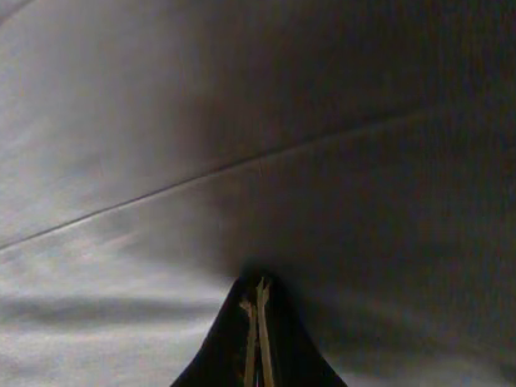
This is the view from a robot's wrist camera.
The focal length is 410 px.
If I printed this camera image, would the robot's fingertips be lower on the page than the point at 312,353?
no
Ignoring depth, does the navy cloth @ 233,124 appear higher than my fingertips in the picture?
yes
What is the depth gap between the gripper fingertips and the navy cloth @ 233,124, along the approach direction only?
approx. 11 mm
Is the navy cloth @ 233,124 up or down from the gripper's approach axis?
up
